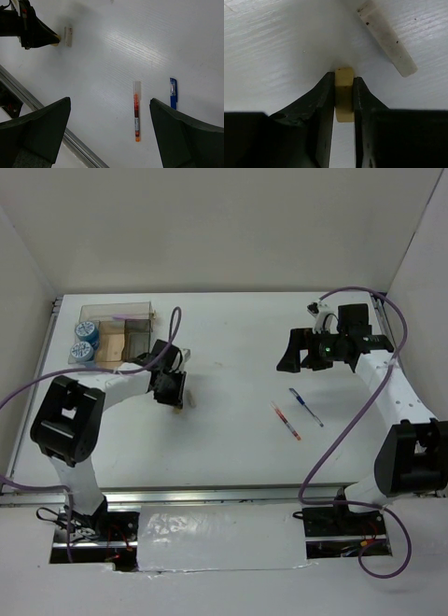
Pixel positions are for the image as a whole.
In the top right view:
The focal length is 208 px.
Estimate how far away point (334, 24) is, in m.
0.13
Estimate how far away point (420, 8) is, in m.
0.14
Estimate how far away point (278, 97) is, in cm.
15.0
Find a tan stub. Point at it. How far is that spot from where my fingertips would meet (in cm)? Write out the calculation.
Where the fingertips would meet: pixel (343, 79), depth ≈ 14.9 cm
Tan stub: pixel (344, 75), depth ≈ 13.8 cm
Ahead = object depth − fingertip depth = 13.8 − 14.9 = -1.1 cm
Right of the fingertips ≈ 0.1 cm
Down from the fingertips ≈ -0.3 cm
Total distance = √(ahead² + right² + down²) = √((-1.1)² + 0.1² + (-0.3)²) = 1.1 cm
